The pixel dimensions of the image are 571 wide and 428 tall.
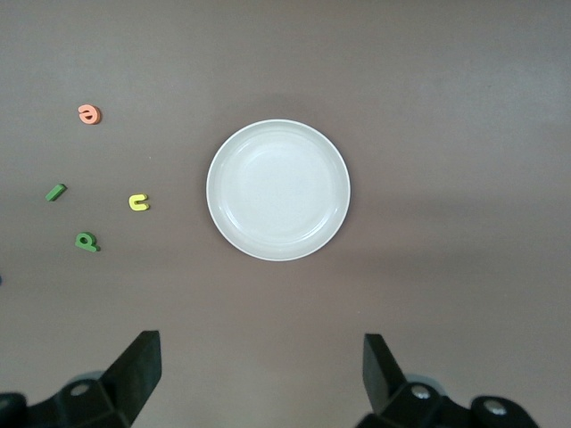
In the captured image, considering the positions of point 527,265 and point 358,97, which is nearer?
point 358,97

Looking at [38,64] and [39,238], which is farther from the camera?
[39,238]

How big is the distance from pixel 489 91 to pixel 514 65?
0.044 metres

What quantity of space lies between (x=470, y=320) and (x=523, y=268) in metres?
0.113

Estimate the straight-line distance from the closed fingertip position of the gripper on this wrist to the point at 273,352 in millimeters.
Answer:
431

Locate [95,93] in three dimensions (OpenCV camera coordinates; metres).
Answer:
(-0.265, -0.168, 0.471)

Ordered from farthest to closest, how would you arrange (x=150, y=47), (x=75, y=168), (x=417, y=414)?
1. (x=75, y=168)
2. (x=150, y=47)
3. (x=417, y=414)

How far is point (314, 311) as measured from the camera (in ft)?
1.786

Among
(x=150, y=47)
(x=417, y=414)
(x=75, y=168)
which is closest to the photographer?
(x=417, y=414)

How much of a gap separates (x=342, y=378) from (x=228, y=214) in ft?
1.091

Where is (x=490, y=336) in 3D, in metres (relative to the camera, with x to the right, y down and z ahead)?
(0.327, 0.196, 0.552)

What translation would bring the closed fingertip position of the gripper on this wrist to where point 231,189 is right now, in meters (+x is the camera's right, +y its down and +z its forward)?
(-0.070, -0.097, 0.331)

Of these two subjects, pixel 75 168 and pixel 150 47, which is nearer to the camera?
pixel 150 47

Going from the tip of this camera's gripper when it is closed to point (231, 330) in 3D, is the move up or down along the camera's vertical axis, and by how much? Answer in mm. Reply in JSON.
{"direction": "down", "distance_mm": 125}

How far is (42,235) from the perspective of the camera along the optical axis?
0.519 m

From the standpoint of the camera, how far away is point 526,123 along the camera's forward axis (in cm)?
47.6

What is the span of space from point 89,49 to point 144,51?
0.245ft

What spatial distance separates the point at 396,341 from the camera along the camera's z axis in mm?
554

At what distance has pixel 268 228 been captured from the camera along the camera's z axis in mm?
508

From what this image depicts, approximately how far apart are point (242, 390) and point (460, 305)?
15.10 inches

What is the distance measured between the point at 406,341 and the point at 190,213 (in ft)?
1.301

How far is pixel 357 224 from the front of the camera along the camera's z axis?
0.511 meters

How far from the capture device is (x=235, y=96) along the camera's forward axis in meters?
0.471

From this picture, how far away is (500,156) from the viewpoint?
487 millimetres

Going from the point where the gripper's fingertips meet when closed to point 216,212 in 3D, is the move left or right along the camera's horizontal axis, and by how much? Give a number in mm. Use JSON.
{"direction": "left", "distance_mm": 90}

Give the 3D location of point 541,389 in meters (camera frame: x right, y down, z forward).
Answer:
(0.423, 0.290, 0.572)

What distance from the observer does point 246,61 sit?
46.1cm
